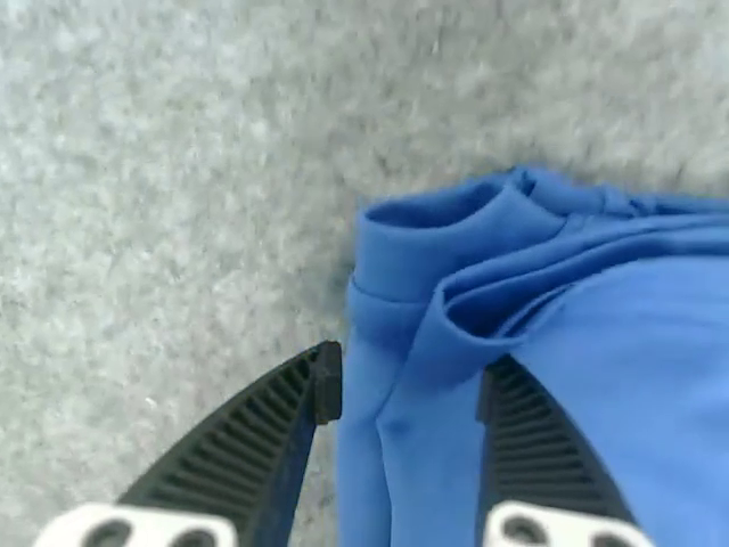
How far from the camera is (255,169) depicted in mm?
143

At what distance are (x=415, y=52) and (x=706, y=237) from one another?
86 mm

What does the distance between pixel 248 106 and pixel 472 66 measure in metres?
0.06

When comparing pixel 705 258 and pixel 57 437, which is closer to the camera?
pixel 705 258

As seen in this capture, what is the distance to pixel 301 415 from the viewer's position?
0.354 feet

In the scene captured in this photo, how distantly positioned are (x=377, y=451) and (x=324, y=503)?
2.9 centimetres

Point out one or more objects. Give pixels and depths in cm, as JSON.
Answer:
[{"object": "blue shirt", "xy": [592, 375], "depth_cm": 13.7}]

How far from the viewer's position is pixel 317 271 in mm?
149

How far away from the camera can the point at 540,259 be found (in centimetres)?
12.4

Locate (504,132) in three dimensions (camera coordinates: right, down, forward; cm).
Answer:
(3.9, -3.7, 14.1)

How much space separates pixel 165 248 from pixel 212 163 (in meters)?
0.03

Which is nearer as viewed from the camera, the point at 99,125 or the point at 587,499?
the point at 587,499

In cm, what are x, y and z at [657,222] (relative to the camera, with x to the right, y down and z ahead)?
(7.0, -1.1, 12.3)

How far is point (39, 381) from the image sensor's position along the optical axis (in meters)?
0.15

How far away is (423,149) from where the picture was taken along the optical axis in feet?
0.47

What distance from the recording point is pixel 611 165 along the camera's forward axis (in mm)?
143

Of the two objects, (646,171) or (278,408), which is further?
(646,171)

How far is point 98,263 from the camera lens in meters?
0.15
